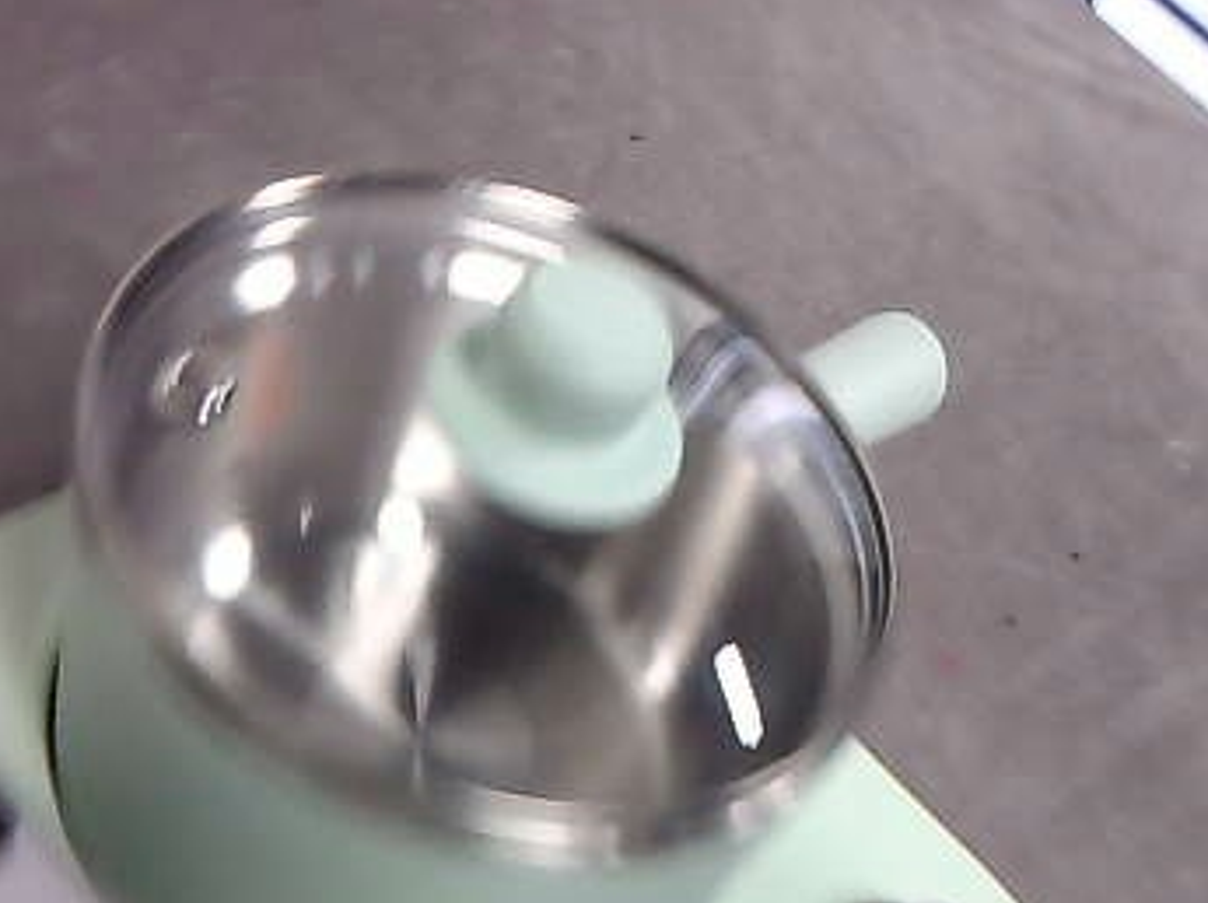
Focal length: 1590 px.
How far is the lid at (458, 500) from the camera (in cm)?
28.7
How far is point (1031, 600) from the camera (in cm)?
57.2
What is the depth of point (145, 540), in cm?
26.5
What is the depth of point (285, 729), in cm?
25.4
